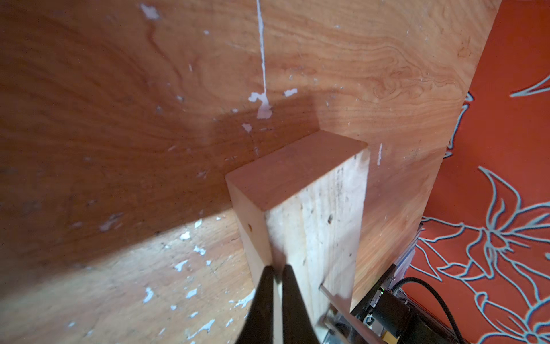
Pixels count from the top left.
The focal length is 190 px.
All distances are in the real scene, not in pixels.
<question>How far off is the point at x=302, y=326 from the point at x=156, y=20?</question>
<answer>approx. 10.8 centimeters</answer>
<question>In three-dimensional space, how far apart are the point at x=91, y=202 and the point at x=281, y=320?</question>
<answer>approx. 10.2 centimeters</answer>
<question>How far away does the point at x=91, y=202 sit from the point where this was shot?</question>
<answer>approx. 7.2 centimeters</answer>
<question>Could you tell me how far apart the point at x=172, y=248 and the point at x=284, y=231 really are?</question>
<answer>approx. 5.9 centimeters</answer>
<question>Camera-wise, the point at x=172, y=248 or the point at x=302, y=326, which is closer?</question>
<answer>the point at x=302, y=326</answer>
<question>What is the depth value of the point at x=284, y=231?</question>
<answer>approx. 8.7 centimeters</answer>
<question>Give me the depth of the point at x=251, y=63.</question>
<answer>approx. 9.4 centimeters</answer>
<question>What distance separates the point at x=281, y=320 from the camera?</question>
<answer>approx. 10.4 centimeters</answer>
